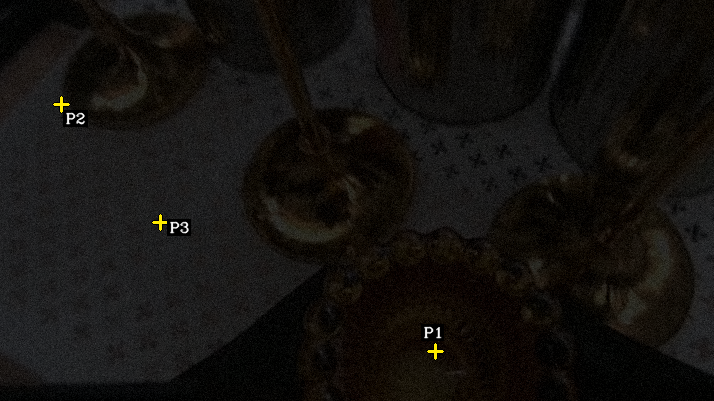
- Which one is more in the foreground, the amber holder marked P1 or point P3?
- the amber holder marked P1
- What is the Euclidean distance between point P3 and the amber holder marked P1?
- around 13.9 centimetres
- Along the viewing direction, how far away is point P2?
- around 21.5 centimetres
